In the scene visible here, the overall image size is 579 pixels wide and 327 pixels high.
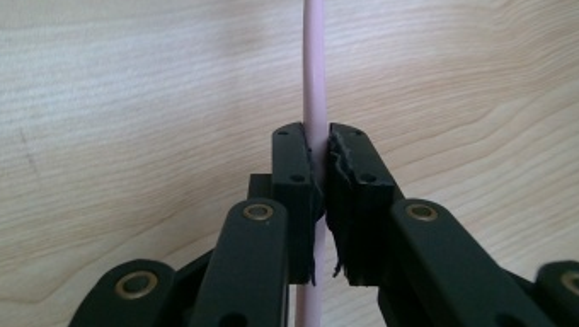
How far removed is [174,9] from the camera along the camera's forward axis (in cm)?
14.4

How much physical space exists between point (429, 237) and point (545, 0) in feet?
0.636

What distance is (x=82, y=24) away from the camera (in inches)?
5.31

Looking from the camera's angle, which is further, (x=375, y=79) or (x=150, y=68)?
(x=375, y=79)

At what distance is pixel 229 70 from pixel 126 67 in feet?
0.130

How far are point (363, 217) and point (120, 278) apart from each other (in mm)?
49

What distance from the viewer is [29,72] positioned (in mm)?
131

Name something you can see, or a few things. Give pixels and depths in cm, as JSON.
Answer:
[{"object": "thin pink handle", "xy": [314, 48], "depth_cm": 9.7}]

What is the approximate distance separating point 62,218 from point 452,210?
0.172 meters

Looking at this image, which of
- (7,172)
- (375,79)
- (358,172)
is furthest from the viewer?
(375,79)

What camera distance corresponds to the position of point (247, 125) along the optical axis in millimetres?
154

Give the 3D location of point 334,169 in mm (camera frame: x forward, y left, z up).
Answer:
(94, -11, -1)

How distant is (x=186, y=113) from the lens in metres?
0.147

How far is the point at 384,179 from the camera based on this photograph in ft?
0.266

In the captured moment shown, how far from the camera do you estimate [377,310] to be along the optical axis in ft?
0.576

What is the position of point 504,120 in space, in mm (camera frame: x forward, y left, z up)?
(190, -110, 22)

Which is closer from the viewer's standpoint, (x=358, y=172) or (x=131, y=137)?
(x=358, y=172)

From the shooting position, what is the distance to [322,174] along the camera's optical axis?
0.332ft
